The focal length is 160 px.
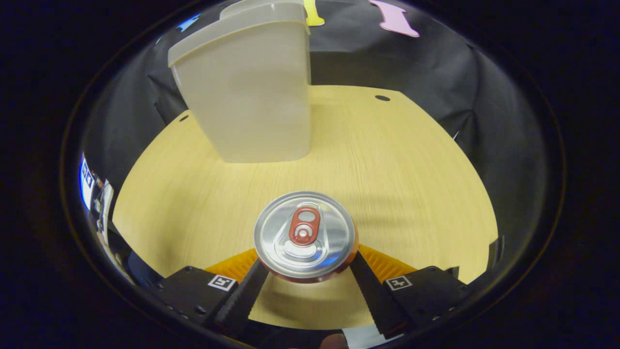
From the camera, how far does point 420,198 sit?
0.625ft

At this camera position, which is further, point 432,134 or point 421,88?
point 421,88

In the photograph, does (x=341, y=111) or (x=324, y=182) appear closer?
(x=324, y=182)

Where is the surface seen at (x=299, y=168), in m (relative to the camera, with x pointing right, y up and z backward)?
(-0.019, 0.021, -0.245)

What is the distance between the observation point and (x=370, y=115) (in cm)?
34.3

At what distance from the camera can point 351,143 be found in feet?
0.900

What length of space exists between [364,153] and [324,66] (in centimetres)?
48.5

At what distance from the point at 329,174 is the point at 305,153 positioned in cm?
5.9

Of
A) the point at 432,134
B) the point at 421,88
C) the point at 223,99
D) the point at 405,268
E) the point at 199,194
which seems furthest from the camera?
the point at 421,88

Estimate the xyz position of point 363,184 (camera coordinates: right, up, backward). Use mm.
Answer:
(76, -8, -215)

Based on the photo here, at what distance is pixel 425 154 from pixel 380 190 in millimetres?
153

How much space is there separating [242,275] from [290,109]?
0.205m

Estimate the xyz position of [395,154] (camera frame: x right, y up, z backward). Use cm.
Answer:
(15.4, 5.4, -25.0)

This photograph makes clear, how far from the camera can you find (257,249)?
3.65 inches

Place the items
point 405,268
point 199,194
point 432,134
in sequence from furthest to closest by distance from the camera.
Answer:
point 432,134 → point 199,194 → point 405,268

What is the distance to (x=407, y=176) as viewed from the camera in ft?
0.716

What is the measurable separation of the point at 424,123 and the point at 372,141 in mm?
231

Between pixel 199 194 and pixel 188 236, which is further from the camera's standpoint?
pixel 199 194

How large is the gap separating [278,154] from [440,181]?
288mm

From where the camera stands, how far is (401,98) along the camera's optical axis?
442 millimetres

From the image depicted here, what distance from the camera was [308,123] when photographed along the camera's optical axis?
0.698 ft

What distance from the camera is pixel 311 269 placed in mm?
85

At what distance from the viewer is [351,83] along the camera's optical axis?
504 millimetres
